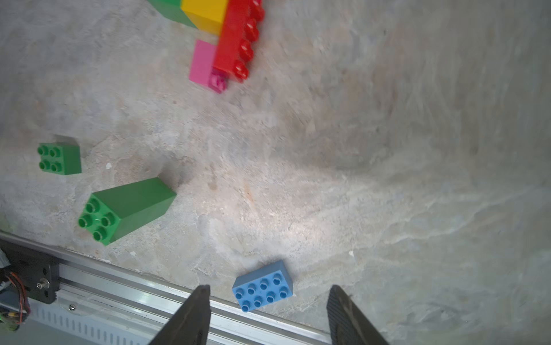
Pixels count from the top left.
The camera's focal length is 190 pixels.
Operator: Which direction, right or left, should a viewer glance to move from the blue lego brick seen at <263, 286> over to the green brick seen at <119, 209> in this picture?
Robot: left
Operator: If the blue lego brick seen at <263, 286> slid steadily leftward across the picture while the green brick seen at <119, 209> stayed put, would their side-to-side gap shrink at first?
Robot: yes
